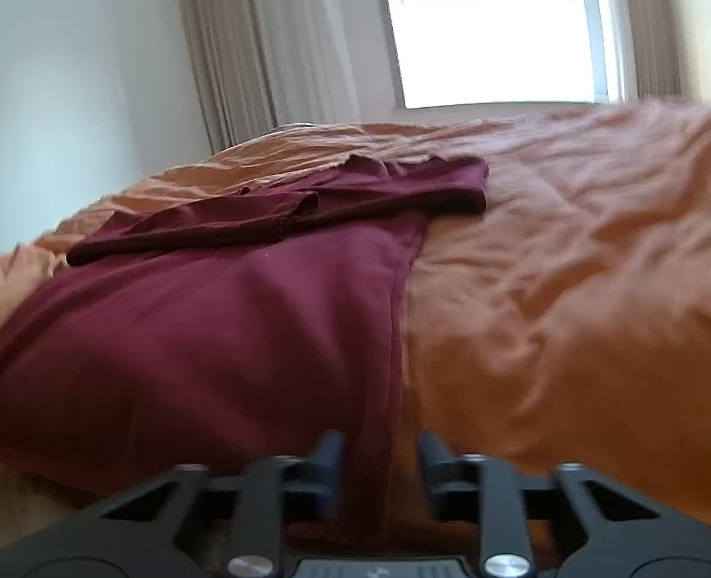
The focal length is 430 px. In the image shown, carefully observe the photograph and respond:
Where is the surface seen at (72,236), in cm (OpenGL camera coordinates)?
(-45.9, 9.6, -60.1)

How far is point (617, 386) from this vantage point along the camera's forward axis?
148 millimetres

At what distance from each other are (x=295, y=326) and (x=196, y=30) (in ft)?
10.803

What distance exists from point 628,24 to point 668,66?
36.5 cm

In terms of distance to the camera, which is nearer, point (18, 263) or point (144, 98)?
point (18, 263)

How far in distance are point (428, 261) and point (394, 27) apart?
282.6cm

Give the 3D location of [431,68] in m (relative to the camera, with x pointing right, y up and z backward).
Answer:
(0.496, 1.525, -2.715)

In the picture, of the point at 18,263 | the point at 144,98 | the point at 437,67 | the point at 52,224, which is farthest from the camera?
the point at 437,67

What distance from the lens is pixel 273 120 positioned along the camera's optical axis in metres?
2.872

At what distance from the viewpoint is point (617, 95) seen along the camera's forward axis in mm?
2191

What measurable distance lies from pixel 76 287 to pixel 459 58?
2958 mm

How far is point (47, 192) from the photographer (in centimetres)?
169.1

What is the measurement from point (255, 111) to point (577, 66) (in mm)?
2263

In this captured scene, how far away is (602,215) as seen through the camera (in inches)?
11.60

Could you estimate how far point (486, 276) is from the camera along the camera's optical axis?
253 millimetres

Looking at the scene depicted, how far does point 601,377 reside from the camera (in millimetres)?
152

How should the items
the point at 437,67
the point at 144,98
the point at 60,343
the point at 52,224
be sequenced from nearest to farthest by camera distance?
the point at 60,343, the point at 52,224, the point at 144,98, the point at 437,67

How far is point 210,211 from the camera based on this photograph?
18.35 inches

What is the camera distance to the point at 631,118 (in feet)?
2.188

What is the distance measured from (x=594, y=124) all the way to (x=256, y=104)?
8.636 feet

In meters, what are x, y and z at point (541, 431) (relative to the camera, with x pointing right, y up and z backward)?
(0.071, -0.054, -0.151)

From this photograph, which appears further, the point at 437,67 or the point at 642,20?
the point at 437,67

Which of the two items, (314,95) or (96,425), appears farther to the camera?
(314,95)
